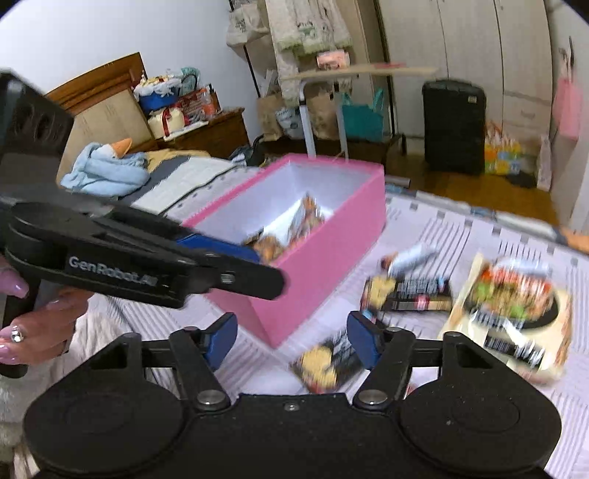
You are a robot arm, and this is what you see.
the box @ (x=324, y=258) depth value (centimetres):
32.8
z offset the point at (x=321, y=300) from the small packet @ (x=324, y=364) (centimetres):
7.8
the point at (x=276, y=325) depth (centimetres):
30.3
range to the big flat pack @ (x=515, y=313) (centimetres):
22.4
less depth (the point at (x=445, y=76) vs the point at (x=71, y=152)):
point at (x=71, y=152)
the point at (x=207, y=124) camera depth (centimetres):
119.2
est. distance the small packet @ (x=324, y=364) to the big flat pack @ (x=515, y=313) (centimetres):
22.6
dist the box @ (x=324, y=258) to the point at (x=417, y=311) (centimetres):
13.5
